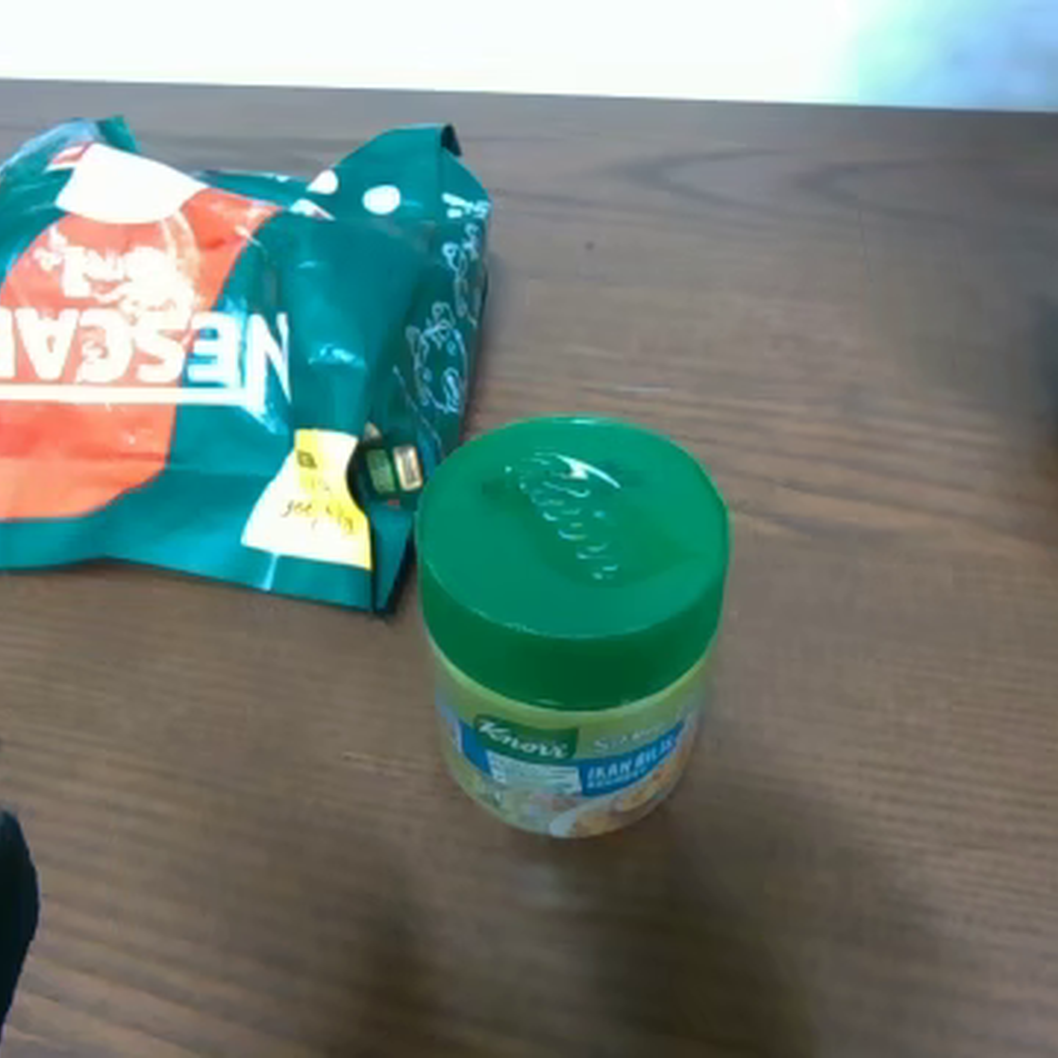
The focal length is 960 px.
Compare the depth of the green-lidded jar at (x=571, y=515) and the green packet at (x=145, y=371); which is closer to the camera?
The green-lidded jar
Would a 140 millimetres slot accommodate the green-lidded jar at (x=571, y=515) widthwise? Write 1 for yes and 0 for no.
1
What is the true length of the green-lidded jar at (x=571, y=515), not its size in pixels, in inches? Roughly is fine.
Approximately 4 inches
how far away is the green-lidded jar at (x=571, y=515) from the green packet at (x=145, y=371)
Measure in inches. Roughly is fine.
Approximately 6 inches
